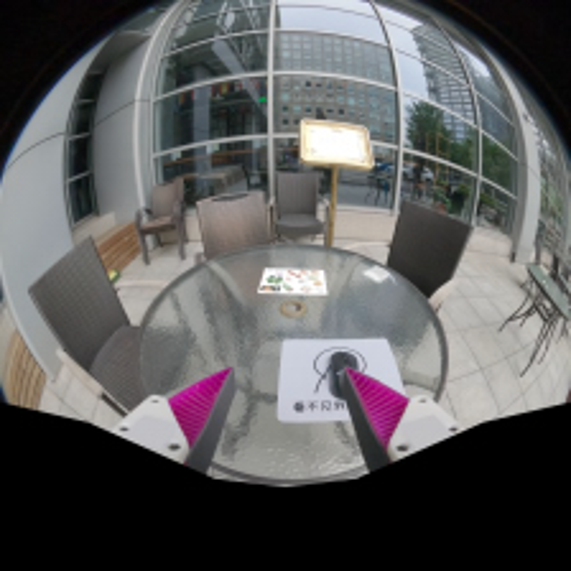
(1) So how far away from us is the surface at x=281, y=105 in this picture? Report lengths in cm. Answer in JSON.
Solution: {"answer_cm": 216.8}
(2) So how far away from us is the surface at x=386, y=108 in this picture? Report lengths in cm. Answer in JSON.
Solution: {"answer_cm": 205.2}
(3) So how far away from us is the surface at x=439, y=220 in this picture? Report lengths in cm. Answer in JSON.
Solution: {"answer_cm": 104.6}
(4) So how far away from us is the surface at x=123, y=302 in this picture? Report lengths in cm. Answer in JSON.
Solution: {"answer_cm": 190.0}
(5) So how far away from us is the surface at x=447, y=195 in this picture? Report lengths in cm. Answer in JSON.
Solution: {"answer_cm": 266.1}
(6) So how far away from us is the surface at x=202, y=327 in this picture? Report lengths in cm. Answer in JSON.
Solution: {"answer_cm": 56.9}
